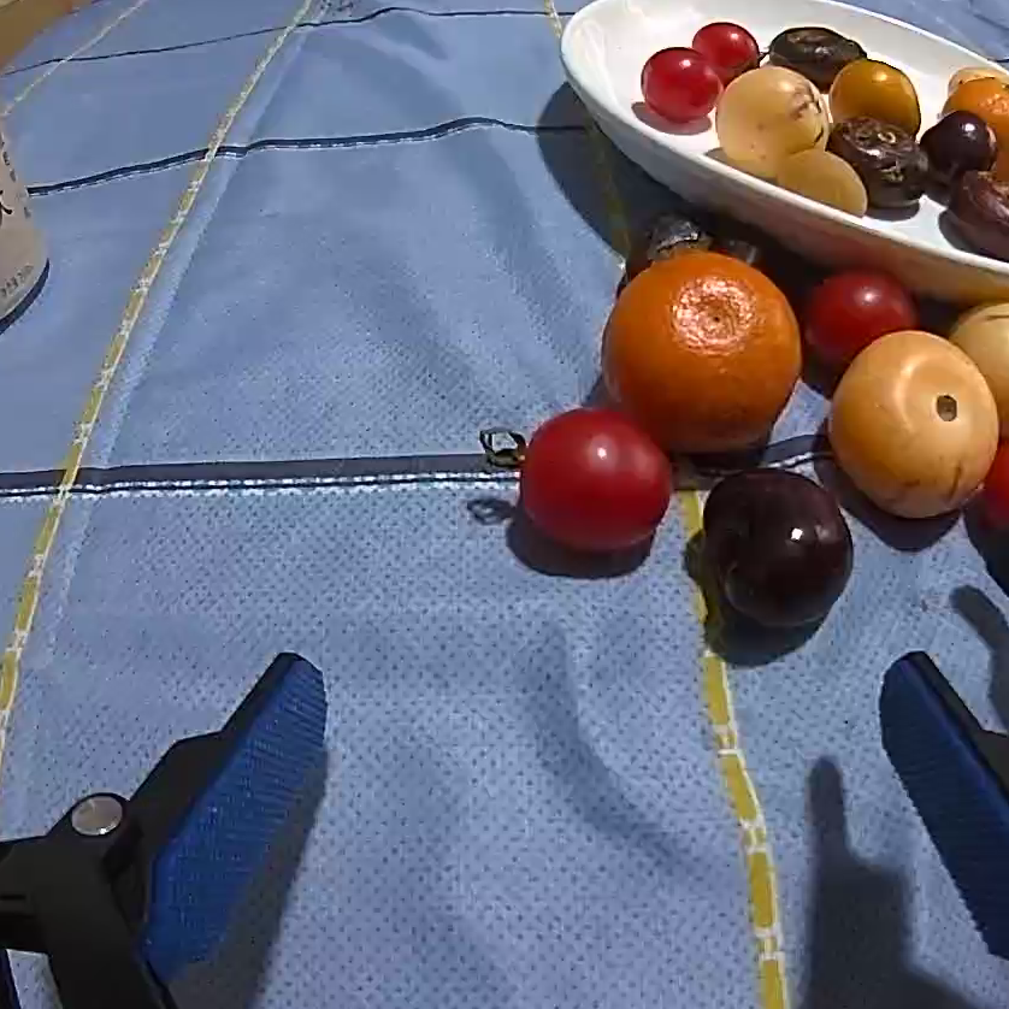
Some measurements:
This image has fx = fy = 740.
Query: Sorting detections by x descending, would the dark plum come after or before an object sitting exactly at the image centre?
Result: before
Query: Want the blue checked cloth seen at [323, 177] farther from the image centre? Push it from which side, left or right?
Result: right
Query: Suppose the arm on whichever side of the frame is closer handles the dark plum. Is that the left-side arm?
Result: no
